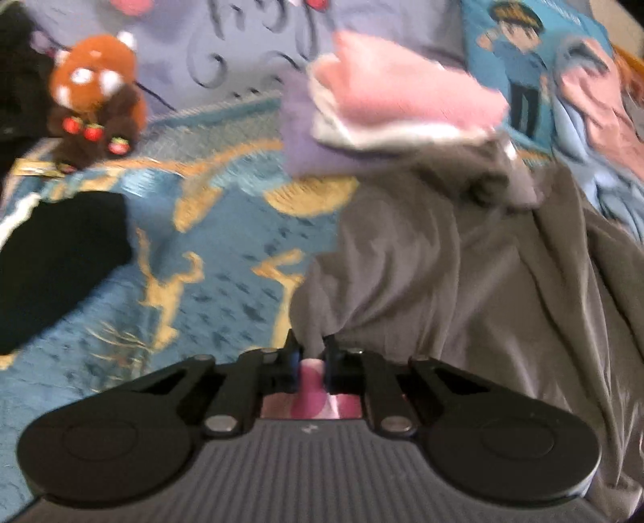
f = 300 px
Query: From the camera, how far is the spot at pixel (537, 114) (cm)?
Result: 30.9
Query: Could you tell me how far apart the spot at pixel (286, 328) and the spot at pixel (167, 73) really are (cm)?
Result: 50.9
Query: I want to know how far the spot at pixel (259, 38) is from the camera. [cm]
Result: 39.6
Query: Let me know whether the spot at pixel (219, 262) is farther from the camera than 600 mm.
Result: no
